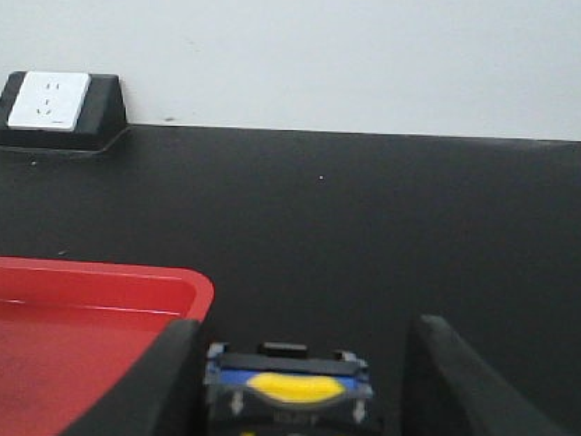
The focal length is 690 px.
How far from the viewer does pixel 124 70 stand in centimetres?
88.7

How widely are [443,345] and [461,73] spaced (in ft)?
2.44

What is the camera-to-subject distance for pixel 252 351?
0.52m

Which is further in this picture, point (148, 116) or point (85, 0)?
point (148, 116)

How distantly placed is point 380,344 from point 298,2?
0.45 meters

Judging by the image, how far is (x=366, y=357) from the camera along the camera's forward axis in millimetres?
514

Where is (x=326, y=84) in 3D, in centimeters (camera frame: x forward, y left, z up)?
(84.5, -4.4, 16.4)

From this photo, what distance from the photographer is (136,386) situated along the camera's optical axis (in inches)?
3.71

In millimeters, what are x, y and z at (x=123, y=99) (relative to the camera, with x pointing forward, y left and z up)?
(908, 218, 155)

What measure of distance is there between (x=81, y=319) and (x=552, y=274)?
39.5cm

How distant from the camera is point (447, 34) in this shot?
0.79 metres

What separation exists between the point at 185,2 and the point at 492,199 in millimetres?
426

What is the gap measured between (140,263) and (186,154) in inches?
9.03

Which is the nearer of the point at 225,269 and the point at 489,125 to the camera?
the point at 225,269

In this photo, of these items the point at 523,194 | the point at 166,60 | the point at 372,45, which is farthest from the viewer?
the point at 166,60

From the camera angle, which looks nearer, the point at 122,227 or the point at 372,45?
the point at 122,227

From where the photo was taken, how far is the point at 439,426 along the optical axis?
0.10 metres

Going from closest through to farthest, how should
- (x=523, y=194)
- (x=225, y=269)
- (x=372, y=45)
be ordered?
(x=225, y=269) → (x=523, y=194) → (x=372, y=45)

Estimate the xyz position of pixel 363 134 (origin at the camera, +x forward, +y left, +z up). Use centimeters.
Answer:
(86.2, -9.2, 10.4)

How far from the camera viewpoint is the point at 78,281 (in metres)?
0.57

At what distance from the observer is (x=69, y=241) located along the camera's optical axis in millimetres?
673

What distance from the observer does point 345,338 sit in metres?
0.53

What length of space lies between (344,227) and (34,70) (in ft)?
1.63
